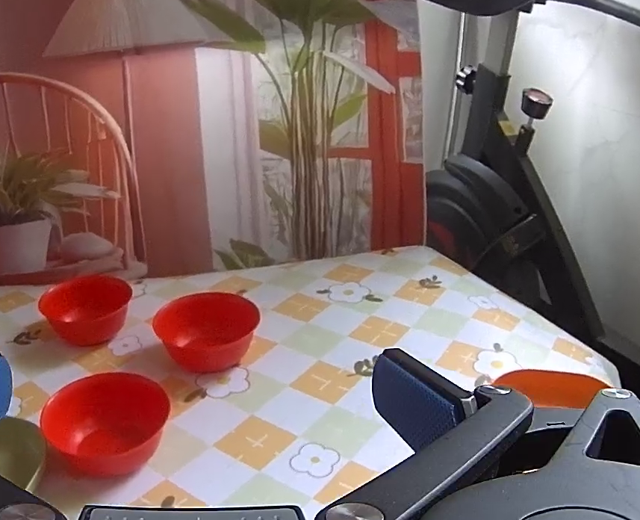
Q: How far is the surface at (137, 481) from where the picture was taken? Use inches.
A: 17.5 inches.
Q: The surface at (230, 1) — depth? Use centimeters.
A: 77.4 centimeters.
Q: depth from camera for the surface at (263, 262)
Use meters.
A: 0.972 meters.
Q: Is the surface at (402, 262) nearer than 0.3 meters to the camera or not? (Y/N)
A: N.
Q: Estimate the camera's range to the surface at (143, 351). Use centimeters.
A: 62.0 centimeters.
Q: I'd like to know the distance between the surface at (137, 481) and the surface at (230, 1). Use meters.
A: 0.674 meters.
